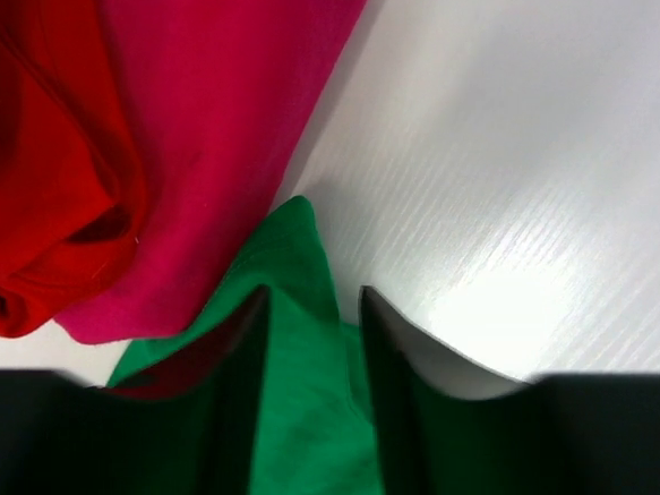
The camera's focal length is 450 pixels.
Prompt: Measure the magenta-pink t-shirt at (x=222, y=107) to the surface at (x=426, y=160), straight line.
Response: It comes to 8.0cm.

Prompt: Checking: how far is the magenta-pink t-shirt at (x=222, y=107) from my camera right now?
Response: Roughly 13.5cm from the viewpoint.

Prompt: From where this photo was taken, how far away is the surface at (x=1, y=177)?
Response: Somewhere near 12.9cm.

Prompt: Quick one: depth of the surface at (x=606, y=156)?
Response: Close to 16.3cm.

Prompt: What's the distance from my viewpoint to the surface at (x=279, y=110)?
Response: Close to 14.3cm.

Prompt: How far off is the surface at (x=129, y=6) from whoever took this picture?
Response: Looks like 12.4cm.

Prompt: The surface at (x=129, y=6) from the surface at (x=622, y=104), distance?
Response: 16.5cm

